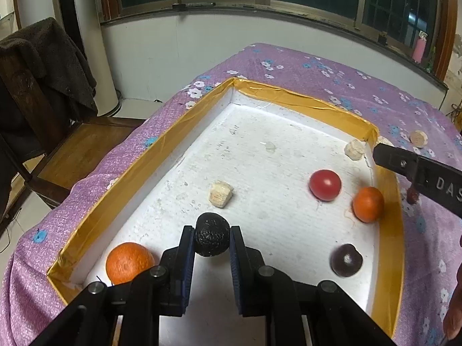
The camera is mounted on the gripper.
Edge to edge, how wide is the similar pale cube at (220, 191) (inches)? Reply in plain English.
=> The similar pale cube at (220, 191) measures 0.7 inches across.
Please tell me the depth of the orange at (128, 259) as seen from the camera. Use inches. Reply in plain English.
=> Looking through the camera, the orange at (128, 259) is about 4.5 inches away.
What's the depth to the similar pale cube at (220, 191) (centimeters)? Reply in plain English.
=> The depth of the similar pale cube at (220, 191) is 16.2 centimeters.
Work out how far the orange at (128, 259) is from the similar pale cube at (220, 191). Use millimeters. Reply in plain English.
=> A straight line from the orange at (128, 259) to the similar pale cube at (220, 191) would be 85 millimeters long.
